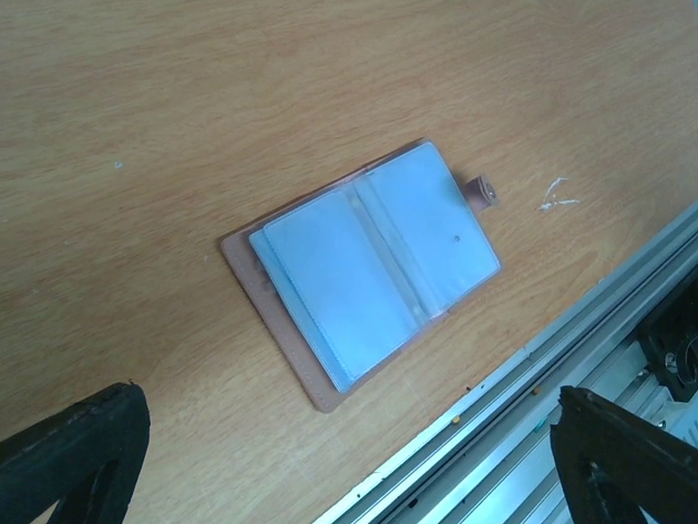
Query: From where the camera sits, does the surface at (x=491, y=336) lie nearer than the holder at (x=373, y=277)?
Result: Nope
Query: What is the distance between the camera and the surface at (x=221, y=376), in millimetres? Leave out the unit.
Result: 210
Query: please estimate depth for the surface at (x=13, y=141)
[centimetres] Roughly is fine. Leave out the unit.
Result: 19
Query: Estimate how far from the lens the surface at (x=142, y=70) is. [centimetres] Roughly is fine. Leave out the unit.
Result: 22
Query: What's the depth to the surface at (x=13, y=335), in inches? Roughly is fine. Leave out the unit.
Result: 7
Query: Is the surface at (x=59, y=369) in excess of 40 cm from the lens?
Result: Nope
